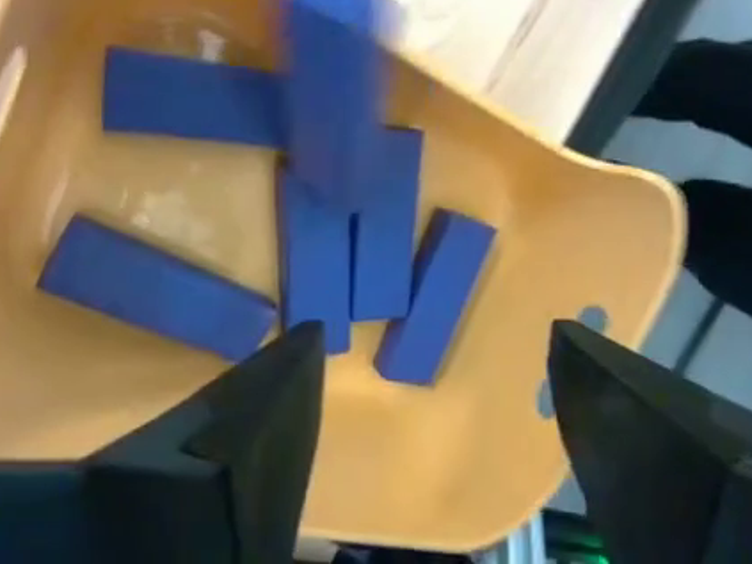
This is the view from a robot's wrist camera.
Along where the gripper points, the separation between its tips and the blue-purple block at (312, 225) is 10.3 cm.
The blue block at (107, 271) sits 12.6 cm from the gripper's fingertips.
The left/right displacement of the blue-purple block at (312, 225) relative to the tool tip is 3.9 cm to the left.
